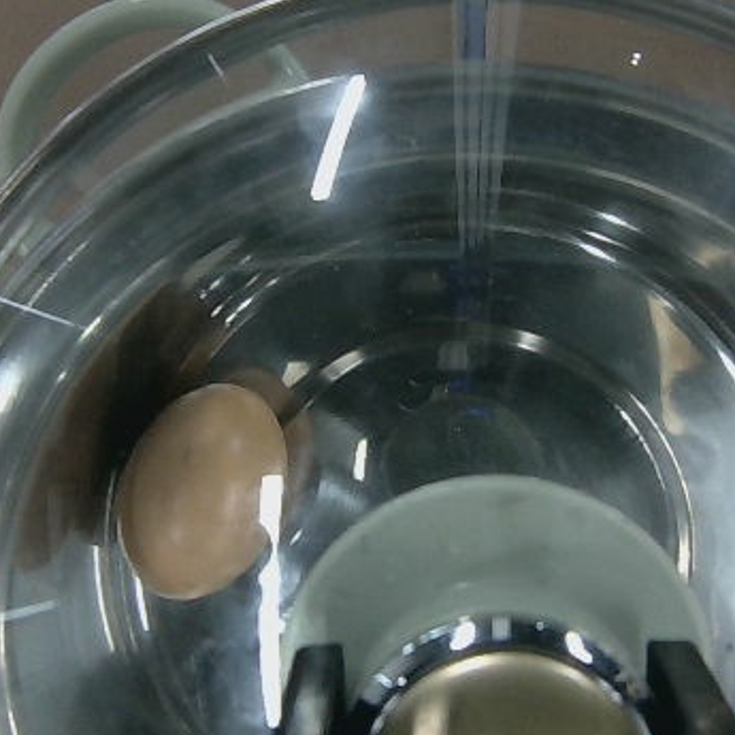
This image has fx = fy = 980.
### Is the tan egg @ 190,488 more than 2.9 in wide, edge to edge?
No.

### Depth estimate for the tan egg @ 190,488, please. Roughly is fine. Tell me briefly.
From the viewpoint of this photo, the tan egg @ 190,488 is 25 cm away.

